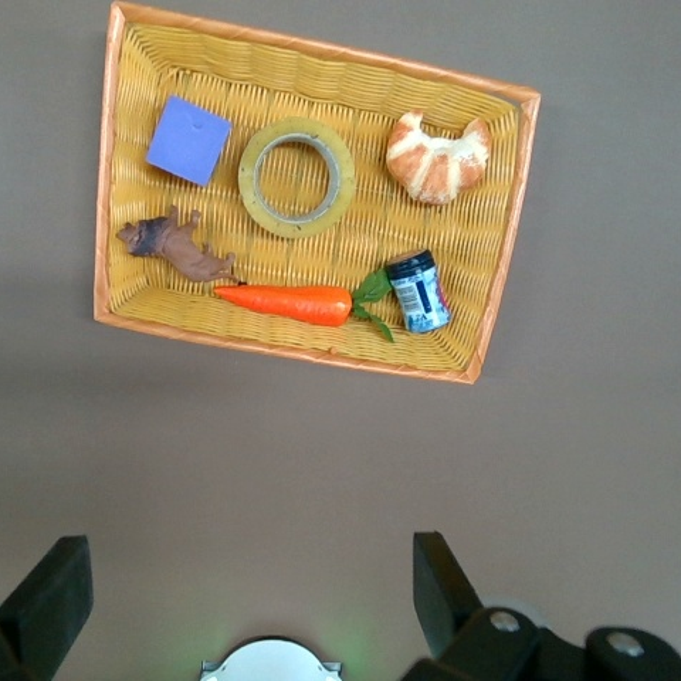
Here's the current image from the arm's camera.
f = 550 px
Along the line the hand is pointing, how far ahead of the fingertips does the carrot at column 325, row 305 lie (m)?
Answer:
0.412 meters.
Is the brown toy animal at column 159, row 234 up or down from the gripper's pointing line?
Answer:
Up.
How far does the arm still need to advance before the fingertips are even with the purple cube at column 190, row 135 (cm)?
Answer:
35.3 centimeters.
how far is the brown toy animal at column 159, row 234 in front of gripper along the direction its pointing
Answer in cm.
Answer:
37.5 centimeters.
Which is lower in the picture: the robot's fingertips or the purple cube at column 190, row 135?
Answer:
The robot's fingertips.
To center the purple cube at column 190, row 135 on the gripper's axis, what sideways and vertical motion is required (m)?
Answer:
Left: 0.074 meters / up: 0.206 meters.
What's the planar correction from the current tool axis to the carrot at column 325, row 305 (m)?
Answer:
Right: 0.052 meters / up: 0.051 meters.
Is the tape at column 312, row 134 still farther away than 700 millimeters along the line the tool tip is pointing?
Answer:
No.
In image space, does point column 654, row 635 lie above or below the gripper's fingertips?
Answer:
Below.
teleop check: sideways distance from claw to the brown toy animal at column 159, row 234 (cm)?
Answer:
Left: 10.9 centimeters.
